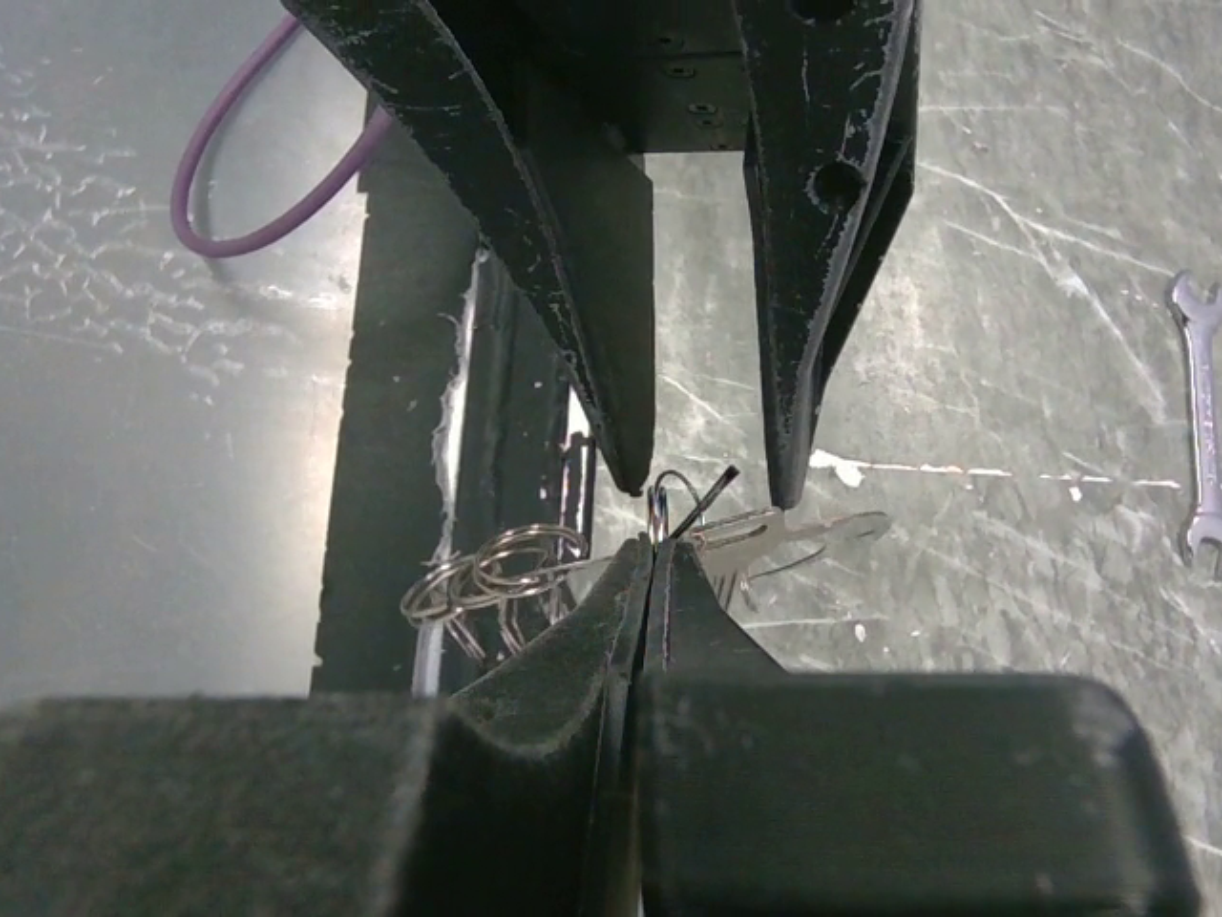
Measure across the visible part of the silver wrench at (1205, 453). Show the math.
Physical size ~ 14.7 cm
Opposite edges: (1197, 290), (1211, 544)
Size in pixels = sqrt((1211 - 1197)**2 + (544 - 290)**2) = 254 px
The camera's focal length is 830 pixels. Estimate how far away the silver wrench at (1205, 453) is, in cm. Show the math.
Depth = focal length * physical size / size in pixels = 830 * 14.7 / 254 = 48.0 cm
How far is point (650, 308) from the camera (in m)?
0.192
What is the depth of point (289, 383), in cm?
39.1
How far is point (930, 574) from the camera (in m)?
0.419
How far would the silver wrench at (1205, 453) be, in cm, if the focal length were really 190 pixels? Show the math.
Depth = focal length * physical size / size in pixels = 190 * 14.7 / 254 = 11.0 cm
